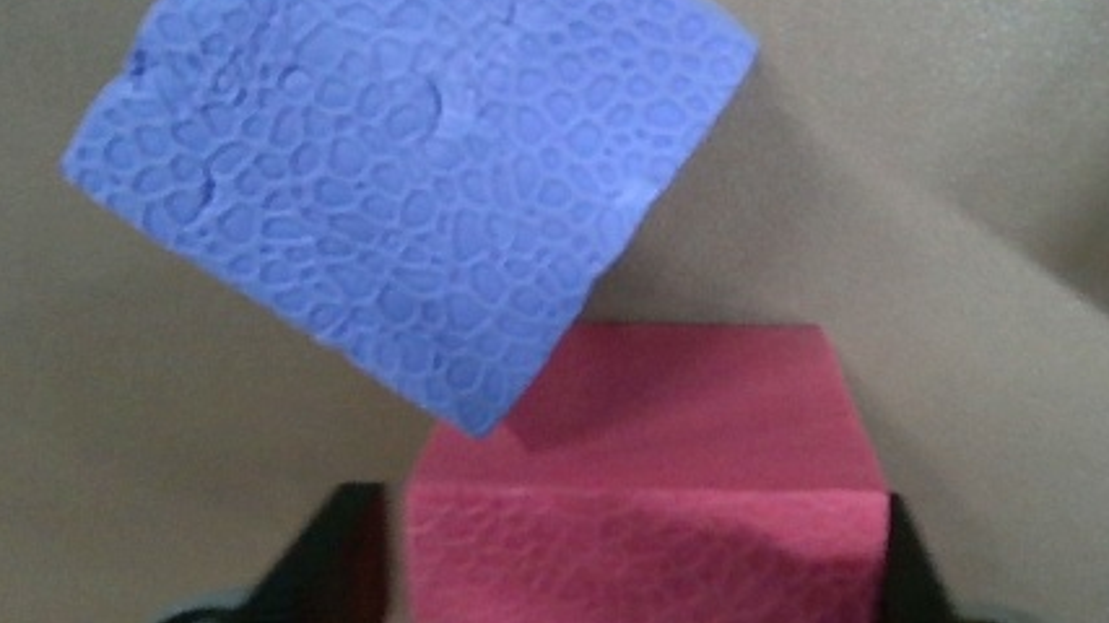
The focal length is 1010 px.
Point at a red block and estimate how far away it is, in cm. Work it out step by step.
Pixel: (637, 572)
Endpoints: (403, 558), (884, 558)
Size in pixels = 884 - 403 = 481 px
Real size ~ 5.9 cm
Depth = focal length * real size / size in pixels = 1010 * 5.9 / 481 = 12.4 cm
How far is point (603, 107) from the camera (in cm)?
11.1
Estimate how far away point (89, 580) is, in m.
0.186
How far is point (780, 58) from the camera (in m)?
0.168
